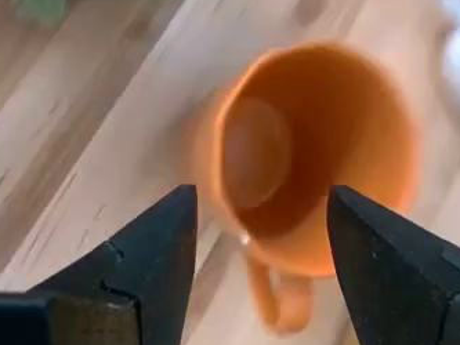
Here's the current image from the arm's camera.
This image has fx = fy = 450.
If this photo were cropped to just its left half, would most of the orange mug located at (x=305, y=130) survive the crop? no
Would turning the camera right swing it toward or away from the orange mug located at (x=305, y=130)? toward
